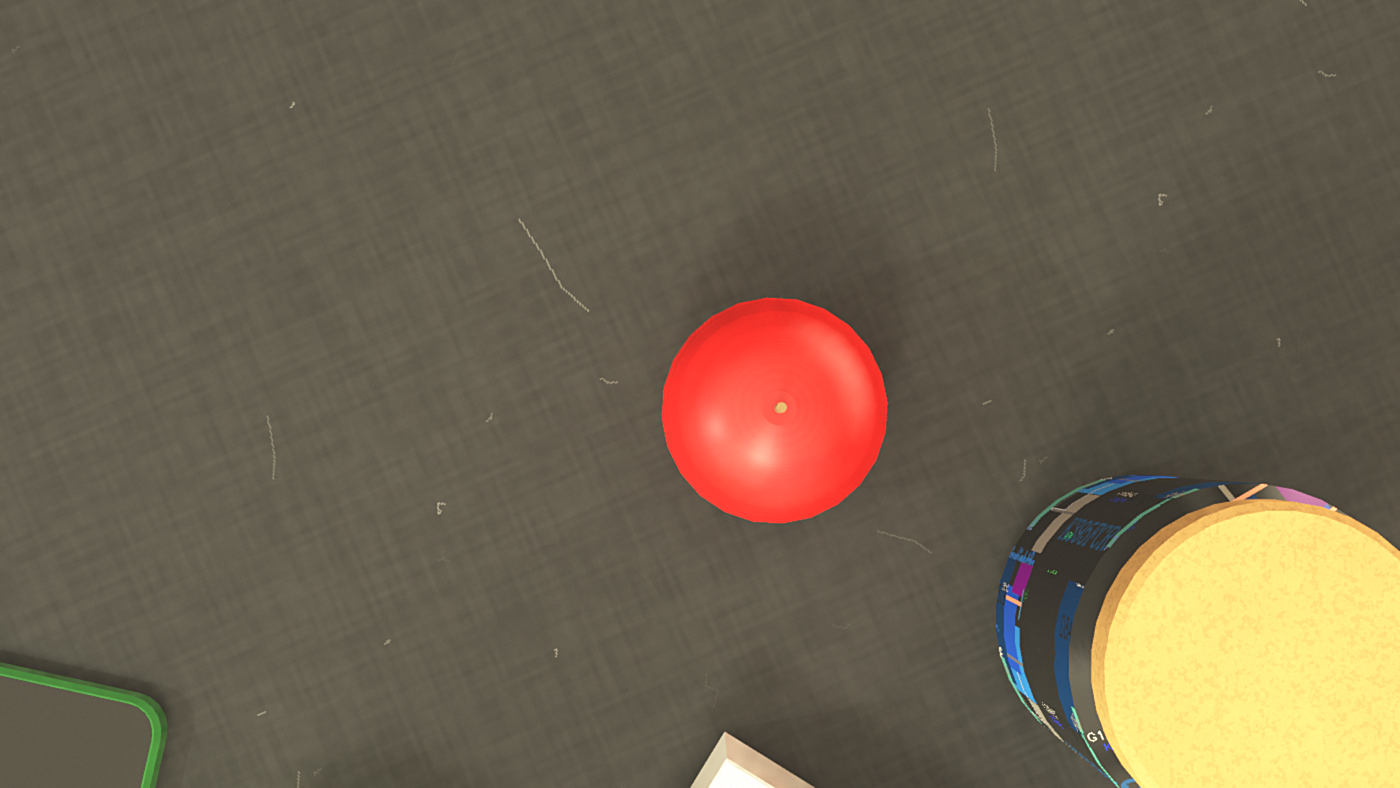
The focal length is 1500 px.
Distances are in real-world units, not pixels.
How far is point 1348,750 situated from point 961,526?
133 millimetres

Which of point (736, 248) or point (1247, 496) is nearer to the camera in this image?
point (1247, 496)

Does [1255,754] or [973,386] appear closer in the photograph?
[1255,754]

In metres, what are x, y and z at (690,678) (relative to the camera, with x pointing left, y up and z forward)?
(0.003, -0.081, 0.427)

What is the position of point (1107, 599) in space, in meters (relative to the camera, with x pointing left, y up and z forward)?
(-0.090, -0.045, 0.330)

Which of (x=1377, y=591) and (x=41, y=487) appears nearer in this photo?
(x=1377, y=591)

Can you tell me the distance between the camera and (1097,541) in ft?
1.15

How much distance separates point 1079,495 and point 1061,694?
0.08m

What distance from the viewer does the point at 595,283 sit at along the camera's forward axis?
43.1 cm

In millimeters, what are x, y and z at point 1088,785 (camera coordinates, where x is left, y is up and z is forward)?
(-111, -112, 426)

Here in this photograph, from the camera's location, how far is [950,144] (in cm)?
43.2

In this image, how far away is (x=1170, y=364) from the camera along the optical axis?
1.411ft

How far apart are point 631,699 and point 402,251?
144 millimetres

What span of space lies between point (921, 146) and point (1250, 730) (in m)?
0.19

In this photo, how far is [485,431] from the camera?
1.409ft

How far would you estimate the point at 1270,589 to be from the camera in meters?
0.32

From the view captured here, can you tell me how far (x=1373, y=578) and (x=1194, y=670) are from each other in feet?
0.14

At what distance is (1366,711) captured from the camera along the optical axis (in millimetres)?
318

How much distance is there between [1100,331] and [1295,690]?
13.9cm

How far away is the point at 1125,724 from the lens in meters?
0.32

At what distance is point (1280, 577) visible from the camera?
319 mm
